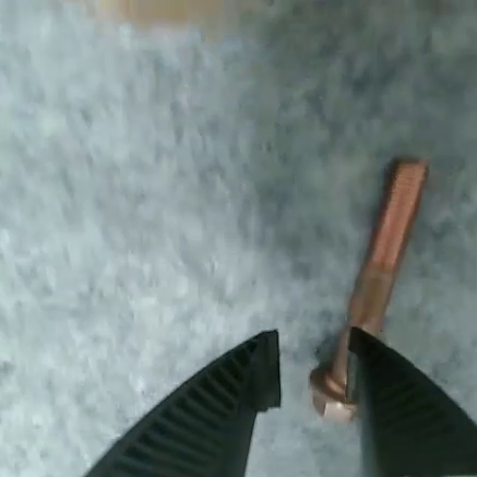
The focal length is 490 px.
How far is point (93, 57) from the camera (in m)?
0.117
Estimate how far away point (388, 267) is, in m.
0.131
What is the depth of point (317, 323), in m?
0.148
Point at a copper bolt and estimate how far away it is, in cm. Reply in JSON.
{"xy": [381, 262], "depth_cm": 13.0}
